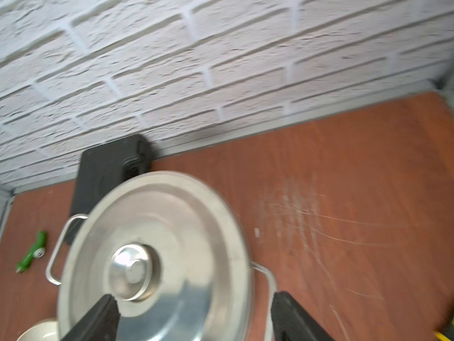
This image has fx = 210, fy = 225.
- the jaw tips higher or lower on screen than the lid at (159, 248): Lower.
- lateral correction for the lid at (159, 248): Left.
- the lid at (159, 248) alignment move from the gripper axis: Left by 5 centimeters / down by 9 centimeters.
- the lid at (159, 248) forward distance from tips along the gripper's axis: 13 centimeters.
